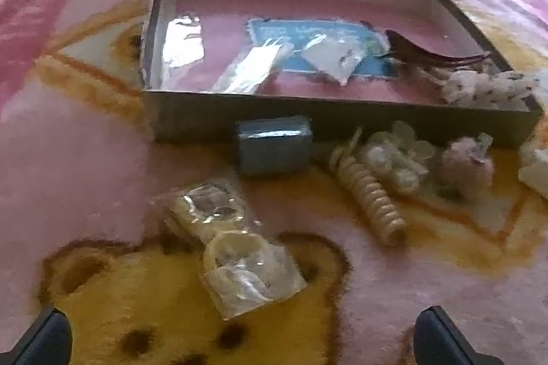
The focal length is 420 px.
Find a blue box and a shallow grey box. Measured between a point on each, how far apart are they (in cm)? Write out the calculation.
Blue box: at (273, 144), depth ~ 23.1 cm
Shallow grey box: at (349, 122), depth ~ 25.2 cm
Difference across the image ~ 5.2 cm
Depth difference = 25.2 - 23.1 = 2.1 cm
Distance = sqrt(difference across the image**2 + depth difference**2) = sqrt(5.2**2 + 2.1**2) = 5.6 cm
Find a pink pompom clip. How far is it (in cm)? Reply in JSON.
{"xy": [466, 166], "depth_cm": 23.2}
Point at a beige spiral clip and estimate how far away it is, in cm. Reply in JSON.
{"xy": [373, 196], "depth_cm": 23.0}
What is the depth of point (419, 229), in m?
0.23
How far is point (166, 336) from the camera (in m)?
0.18
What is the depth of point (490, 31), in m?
0.43
